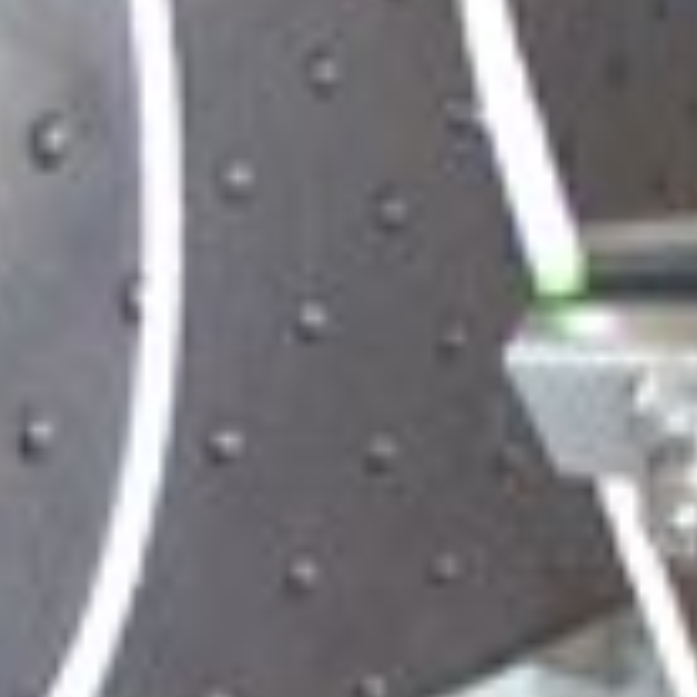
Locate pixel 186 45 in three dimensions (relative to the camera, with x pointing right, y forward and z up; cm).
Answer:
(-2.7, 17.8, 3.9)

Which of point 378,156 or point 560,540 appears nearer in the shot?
point 378,156

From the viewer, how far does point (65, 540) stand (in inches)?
6.52

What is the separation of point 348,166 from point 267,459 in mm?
44

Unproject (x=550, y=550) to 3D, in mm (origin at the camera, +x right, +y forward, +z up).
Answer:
(46, 238, -34)

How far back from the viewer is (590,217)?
241 millimetres

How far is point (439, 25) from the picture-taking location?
213 mm

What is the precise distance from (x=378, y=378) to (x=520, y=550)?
0.048 metres

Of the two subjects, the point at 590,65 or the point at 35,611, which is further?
the point at 590,65

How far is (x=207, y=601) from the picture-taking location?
0.594 feet

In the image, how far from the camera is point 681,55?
0.264 m

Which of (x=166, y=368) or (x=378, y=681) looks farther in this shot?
(x=378, y=681)

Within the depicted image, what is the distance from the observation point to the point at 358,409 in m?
0.201

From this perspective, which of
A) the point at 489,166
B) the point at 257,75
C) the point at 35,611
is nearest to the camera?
the point at 35,611

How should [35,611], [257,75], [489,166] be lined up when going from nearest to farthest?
[35,611], [257,75], [489,166]

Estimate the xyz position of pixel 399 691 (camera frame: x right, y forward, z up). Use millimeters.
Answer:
(10, 207, -51)

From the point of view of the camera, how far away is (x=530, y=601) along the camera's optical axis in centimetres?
22.9

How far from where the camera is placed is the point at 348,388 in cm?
19.9

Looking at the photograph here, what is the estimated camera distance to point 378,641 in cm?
20.4

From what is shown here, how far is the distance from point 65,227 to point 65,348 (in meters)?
0.014

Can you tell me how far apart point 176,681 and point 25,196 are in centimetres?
6.6

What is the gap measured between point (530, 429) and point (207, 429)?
0.079 metres

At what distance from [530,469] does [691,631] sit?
2.87 inches
